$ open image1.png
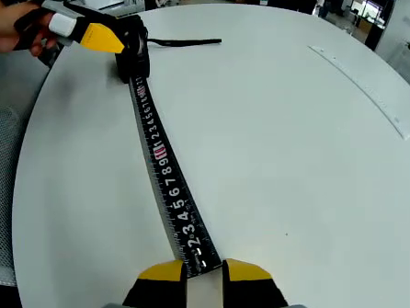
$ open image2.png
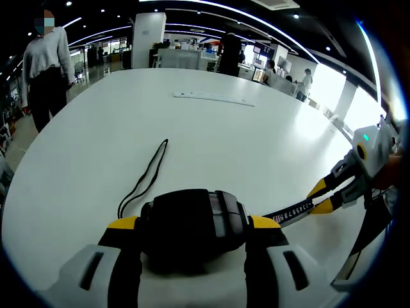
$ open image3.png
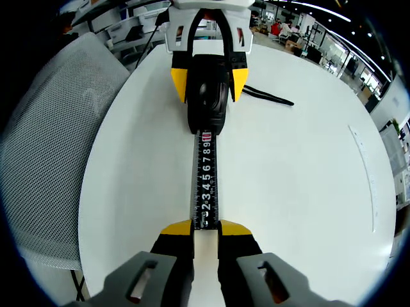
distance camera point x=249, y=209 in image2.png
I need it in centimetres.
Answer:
16.2 cm
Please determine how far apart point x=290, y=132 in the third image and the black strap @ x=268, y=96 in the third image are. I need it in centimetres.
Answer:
8.1 cm
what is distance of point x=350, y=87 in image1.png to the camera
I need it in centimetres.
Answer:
26.9 cm
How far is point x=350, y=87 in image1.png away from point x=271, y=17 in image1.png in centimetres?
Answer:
39.6 cm
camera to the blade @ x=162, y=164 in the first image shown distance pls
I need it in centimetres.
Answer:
15.5 cm
